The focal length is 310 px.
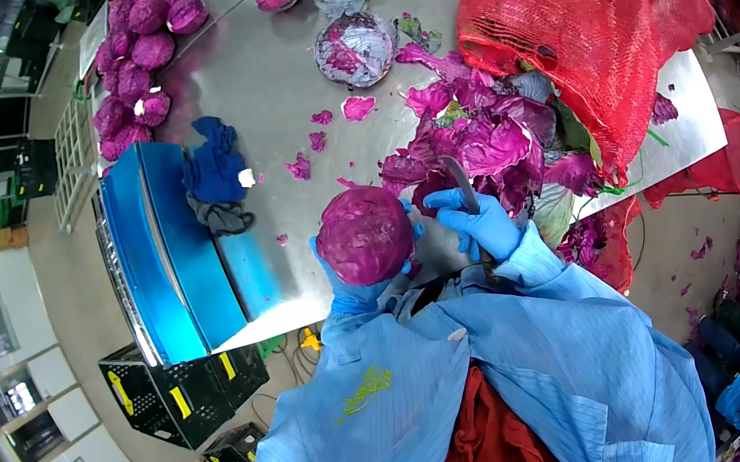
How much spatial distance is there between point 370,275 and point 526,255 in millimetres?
185

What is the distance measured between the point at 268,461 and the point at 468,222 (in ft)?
1.072

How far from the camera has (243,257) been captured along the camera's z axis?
64.7 cm

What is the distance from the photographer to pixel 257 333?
2.069 ft

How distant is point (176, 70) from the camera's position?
63.7 centimetres

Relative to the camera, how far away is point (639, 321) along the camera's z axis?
0.181m

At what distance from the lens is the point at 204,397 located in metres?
0.866

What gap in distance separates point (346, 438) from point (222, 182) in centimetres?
56.5

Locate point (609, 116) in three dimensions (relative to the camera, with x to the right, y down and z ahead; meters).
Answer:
(0.374, -0.189, 0.346)

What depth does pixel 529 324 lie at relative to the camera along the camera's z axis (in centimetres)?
24.2

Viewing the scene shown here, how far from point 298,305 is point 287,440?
0.423 m

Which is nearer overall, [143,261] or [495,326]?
[495,326]

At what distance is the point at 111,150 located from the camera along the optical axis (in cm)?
61.9

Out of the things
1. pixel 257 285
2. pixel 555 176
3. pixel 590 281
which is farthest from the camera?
pixel 257 285

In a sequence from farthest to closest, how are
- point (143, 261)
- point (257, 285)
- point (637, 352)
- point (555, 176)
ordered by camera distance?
point (257, 285) > point (143, 261) > point (555, 176) > point (637, 352)

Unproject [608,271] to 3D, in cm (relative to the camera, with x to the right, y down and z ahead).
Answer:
(98.6, 14.6, 96.7)

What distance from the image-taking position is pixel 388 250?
1.124 ft

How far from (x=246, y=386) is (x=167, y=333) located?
0.686 m

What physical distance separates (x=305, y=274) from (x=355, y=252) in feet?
1.004

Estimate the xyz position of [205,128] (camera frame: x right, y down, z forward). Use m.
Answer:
(-0.371, -0.240, 0.596)

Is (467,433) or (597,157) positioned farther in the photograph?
(597,157)

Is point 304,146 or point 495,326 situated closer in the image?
point 495,326

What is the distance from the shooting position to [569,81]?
34.9 cm
